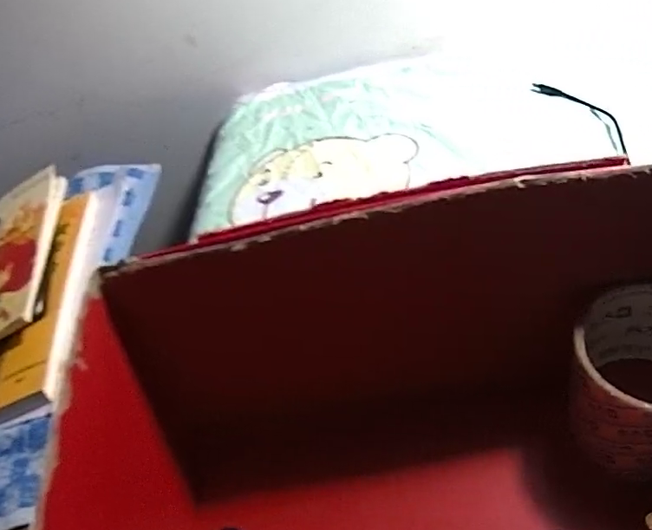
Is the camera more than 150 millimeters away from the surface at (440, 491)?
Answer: yep
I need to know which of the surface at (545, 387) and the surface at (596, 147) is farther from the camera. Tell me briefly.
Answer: That would be the surface at (596, 147).
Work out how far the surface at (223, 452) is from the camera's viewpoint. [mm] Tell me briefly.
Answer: 349 millimeters or so.
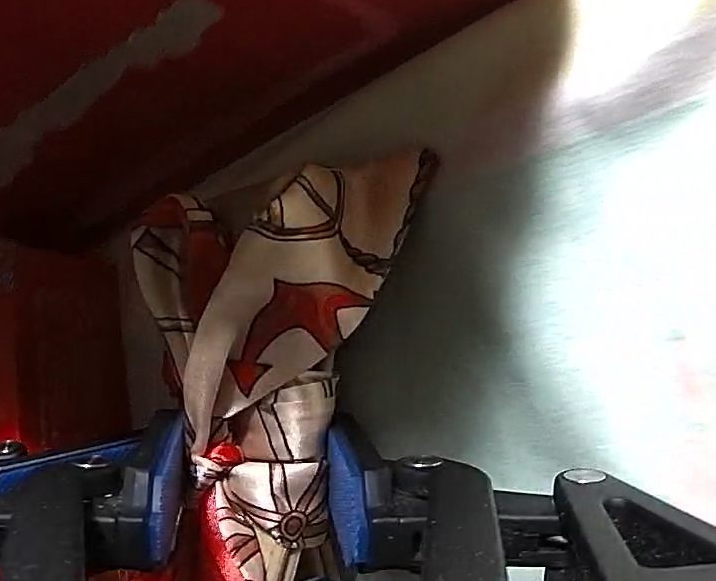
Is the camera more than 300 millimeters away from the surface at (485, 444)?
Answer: nope
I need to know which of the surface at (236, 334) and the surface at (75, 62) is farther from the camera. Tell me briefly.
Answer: That would be the surface at (75, 62).
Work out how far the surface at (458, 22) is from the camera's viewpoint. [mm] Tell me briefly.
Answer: 182 millimeters or so.
